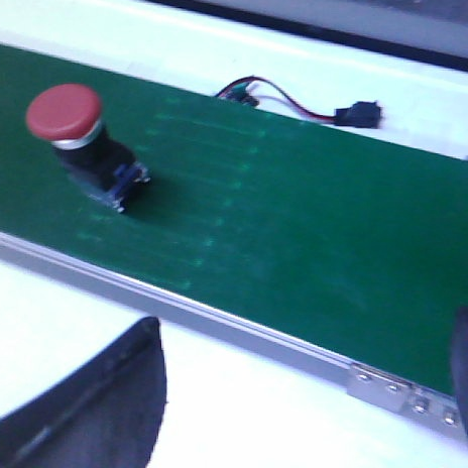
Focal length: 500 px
- depth to the red button at pixel (66,112): 24.3cm
- gripper aim correction toward the red button at pixel (66,112): 11.9cm to the left; 3.2cm up
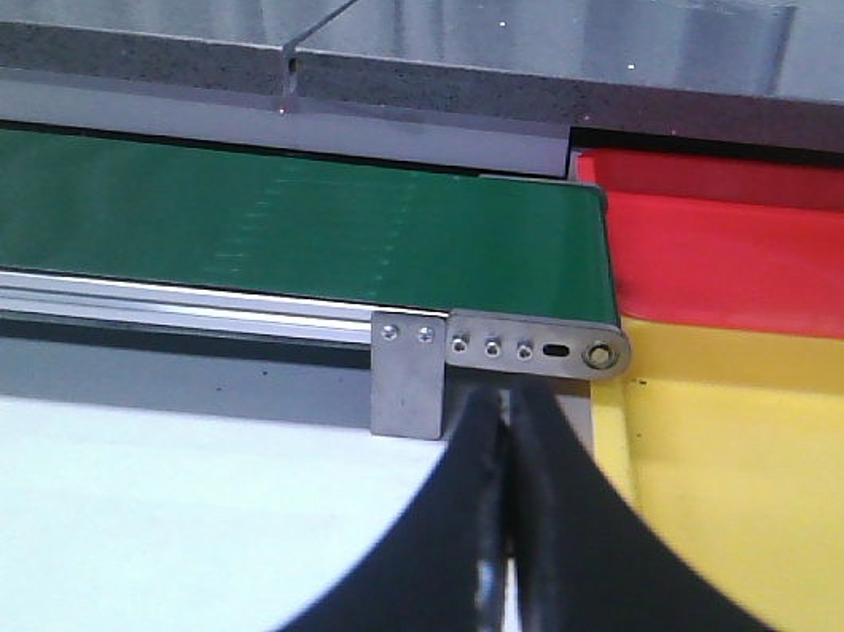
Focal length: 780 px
- depth to the yellow tray at pixel (833,479): 36.1cm
- gripper aim correction toward the yellow tray at pixel (833,479): 14.6cm to the right; 16.2cm down
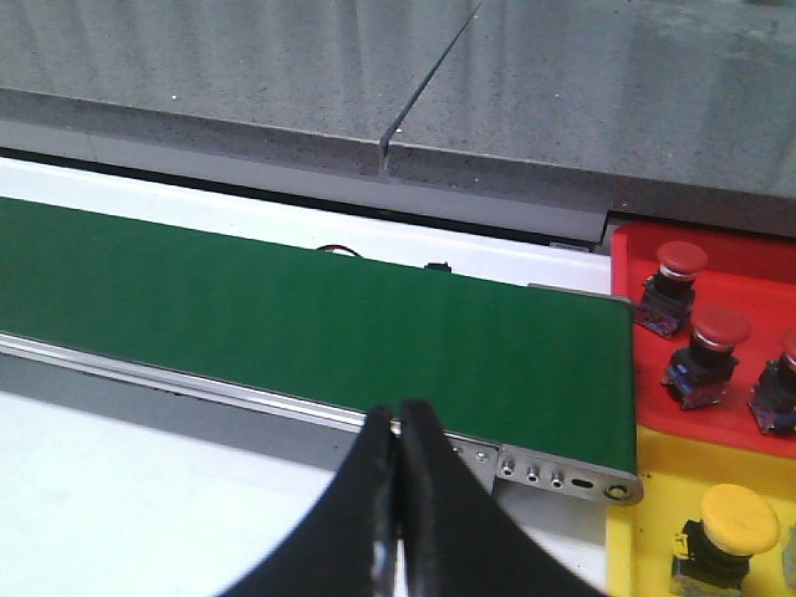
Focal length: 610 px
- depth to the yellow domed button at pixel (739,521): 31.5cm
- gripper aim correction toward the yellow domed button at pixel (739,521): 17.2cm to the right; 15.3cm down
